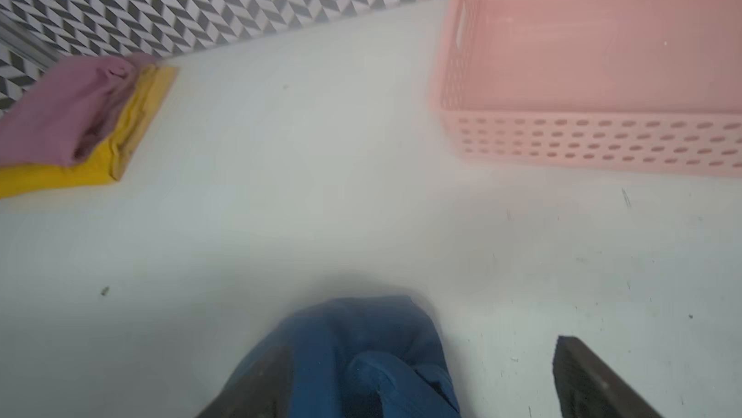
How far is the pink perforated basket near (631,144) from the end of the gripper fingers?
0.242 meters from the fingertips.
